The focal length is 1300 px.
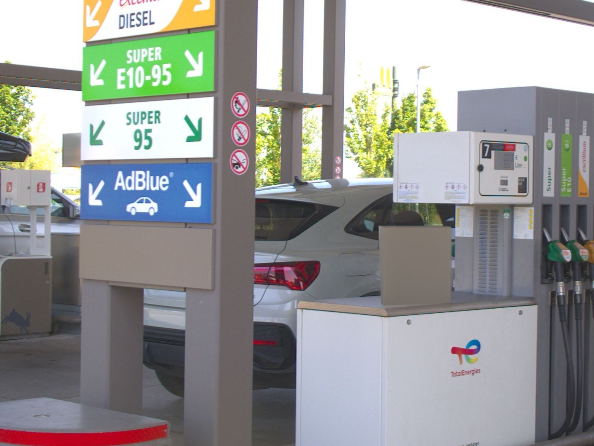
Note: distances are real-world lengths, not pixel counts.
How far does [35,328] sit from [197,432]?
26.7 feet

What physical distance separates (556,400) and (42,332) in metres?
7.14

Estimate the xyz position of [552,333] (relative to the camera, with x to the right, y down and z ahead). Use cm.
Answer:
(134, 57, 684)

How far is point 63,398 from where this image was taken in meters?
9.38

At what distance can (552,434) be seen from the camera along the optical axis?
6829mm

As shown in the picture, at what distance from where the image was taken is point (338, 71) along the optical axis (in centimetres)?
1564

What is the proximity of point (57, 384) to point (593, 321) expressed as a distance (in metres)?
4.58

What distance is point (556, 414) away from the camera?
6884mm

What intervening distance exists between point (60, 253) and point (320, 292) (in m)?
5.97

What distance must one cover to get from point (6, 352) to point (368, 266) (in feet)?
16.3

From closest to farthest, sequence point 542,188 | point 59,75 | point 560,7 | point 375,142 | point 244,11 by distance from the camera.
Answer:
1. point 244,11
2. point 542,188
3. point 560,7
4. point 59,75
5. point 375,142

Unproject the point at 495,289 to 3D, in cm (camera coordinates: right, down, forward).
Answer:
(106, 35, 693)

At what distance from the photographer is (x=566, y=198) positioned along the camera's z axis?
6878 millimetres

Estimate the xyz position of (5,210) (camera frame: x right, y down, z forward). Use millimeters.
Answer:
(-3224, -136, 14412)

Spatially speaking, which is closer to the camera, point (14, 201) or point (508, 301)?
point (508, 301)

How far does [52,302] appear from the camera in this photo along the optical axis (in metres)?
13.0

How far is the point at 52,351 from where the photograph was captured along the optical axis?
11.9 meters

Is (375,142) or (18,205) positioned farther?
(375,142)

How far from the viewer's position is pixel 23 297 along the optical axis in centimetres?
1274

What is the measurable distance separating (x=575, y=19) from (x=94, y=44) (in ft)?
11.4

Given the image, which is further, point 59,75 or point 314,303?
point 59,75

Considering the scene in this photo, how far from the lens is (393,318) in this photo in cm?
595

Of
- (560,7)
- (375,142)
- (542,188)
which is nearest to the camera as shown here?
(542,188)
